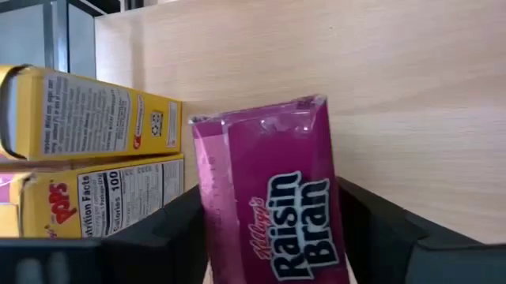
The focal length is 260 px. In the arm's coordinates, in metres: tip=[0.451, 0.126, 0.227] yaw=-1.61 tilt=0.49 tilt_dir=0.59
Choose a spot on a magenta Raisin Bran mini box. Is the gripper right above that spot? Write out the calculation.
Magenta Raisin Bran mini box: at (272, 197)
Going straight down, the gripper lands at: (278, 188)
Offset right in the image ≈ 0.007 m (measured in the arm's xy plane; from this camera angle, the point appears left of the landing spot)
Offset up in the image ≈ 0.003 m
Image right, in the arm's axes = (cos(yaw), sin(yaw)) = (cos(-1.61), sin(-1.61)) = (-0.039, -0.999)
Image up, in the arm's axes = (-sin(yaw), cos(yaw)) = (0.999, -0.039)
Move = offset right × image right + offset up × image up = 0.007 × (-0.039, -0.999) + 0.003 × (0.999, -0.039) = (0.003, -0.007) m
Goal = tip + move = (0.451, 0.126) + (0.003, -0.007) = (0.454, 0.119) m
Distance to move = √(0.003² + (-0.007)²) = 0.008 m
Lined up (within 0.02 m)? 0.008 < 0.02, so yes
